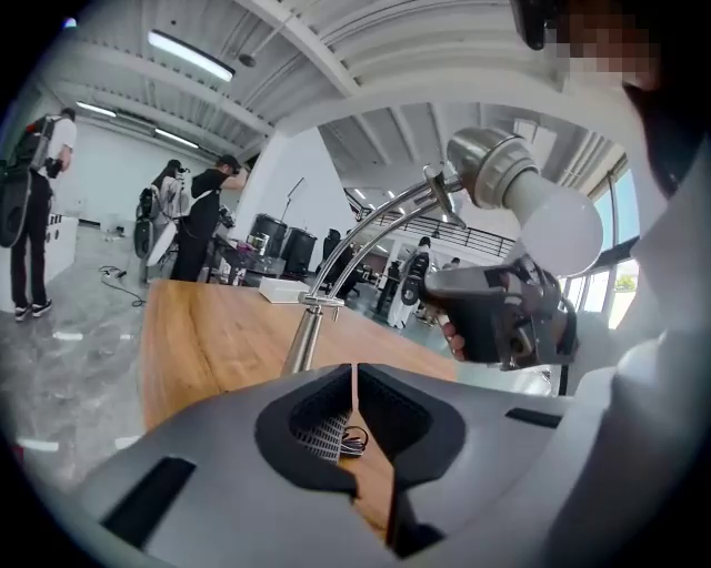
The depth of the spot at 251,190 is 2.2 m.
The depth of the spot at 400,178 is 7.4 m.
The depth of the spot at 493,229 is 5.4 m.
